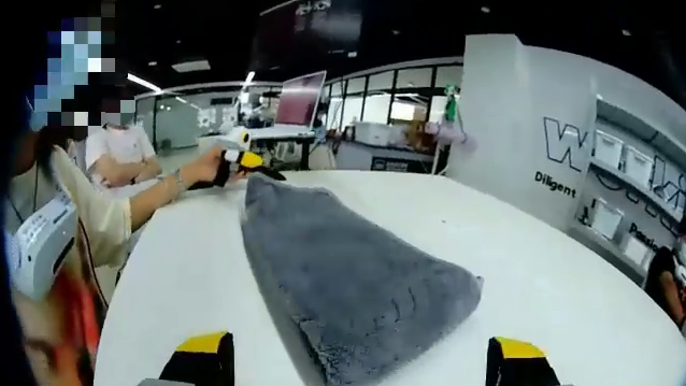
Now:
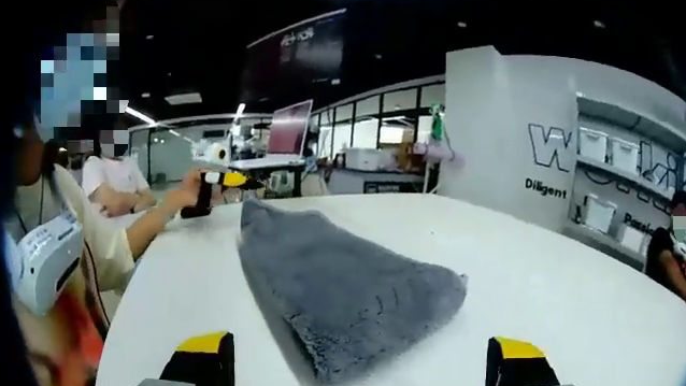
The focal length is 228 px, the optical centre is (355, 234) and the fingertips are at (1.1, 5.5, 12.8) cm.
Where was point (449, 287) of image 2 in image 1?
[466, 291]
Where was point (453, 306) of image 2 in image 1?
[466, 310]
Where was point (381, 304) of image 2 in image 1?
[397, 310]
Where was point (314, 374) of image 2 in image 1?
[324, 382]
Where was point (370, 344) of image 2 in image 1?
[384, 353]
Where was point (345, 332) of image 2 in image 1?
[361, 343]
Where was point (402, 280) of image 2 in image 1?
[418, 278]
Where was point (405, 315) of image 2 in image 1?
[421, 320]
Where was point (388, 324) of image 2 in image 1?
[404, 332]
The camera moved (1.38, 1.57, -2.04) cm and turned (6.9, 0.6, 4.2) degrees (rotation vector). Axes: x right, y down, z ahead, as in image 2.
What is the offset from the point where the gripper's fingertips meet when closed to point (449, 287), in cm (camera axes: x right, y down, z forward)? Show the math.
Same point in image 1: (466, 291)
Lens distortion: large, but it has little effect on this depth
Corrected for the turn = (466, 291) rotated by (-6.9, -0.6, -4.2) degrees = (472, 312)
Shift in y = 312 - 287 = 25 px
Pixels from centre = 312 - 234 = 78 px
Depth = (focal length * move down - pixels from centre * move ahead) / shift = (228 * 1.57 - 78 * (-2.04)) / 25 = (357.96 - (-159.12)) / 25 = 517.08 / 25 = 20.7 cm
Right of the camera ~ 9.3 cm
Down from the camera ~ 5.2 cm
From the fingertips = (right, down, depth) - fingertips = (9.3, 5.2, 20.7) - (1.1, 5.5, 12.8) = (8.2, -0.3, 7.9) cm
Between the fingers? no
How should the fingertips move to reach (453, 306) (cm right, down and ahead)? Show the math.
Same point in image 1: (466, 310)
Lens distortion: large, but it has little effect on this depth
Corrected for the turn = (466, 310) rotated by (-6.9, -0.6, -4.2) degrees = (475, 333)
Shift in y = 333 - 306 = 27 px
Pixels from centre = 333 - 234 = 99 px
Depth = (focal length * move down - pixels from centre * move ahead) / shift = (228 * 1.57 - 99 * (-2.04)) / 27 = (357.96 - (-201.96)) / 27 = 559.92 / 27 = 20.7 cm
Right of the camera ~ 9.8 cm
Down from the camera ~ 7.3 cm
From the fingertips = (right, down, depth) - fingertips = (9.8, 7.3, 20.7) - (1.1, 5.5, 12.8) = (8.7, 1.8, 7.9) cm
Between the fingers? no
